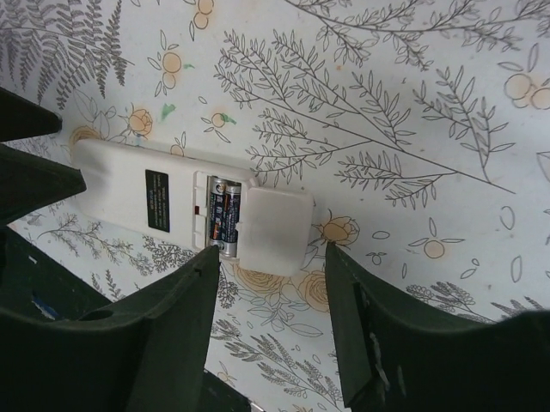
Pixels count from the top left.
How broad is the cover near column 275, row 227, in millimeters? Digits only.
39
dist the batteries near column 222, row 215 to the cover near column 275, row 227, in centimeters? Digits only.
3
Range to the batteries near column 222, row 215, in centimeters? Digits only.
19
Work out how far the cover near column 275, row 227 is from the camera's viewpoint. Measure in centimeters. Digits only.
18
